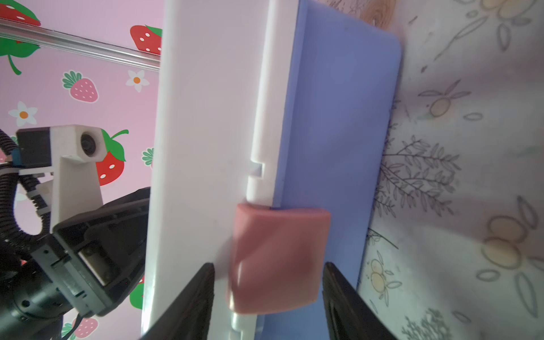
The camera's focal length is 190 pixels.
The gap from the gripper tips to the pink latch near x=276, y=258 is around 1.1 centimetres.
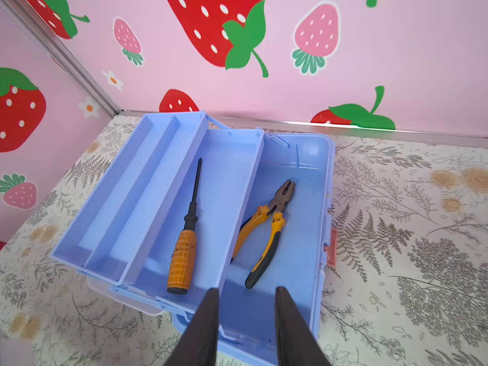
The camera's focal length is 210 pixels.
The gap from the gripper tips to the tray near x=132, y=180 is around 27.2 centimetres.
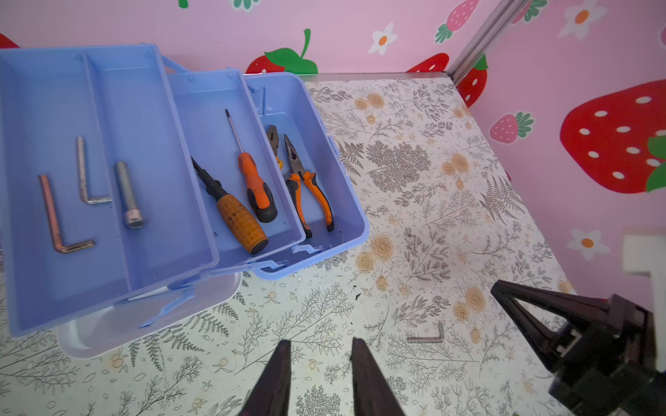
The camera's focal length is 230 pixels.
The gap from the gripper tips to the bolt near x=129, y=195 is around 20.6 centimetres.
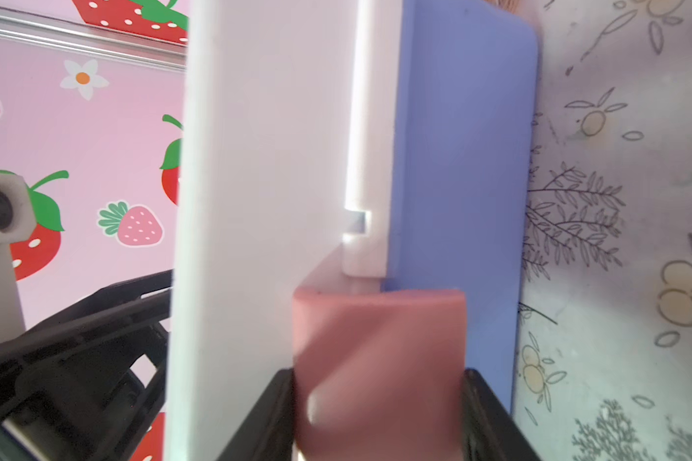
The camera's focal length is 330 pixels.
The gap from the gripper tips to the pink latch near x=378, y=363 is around 1.7 centimetres.
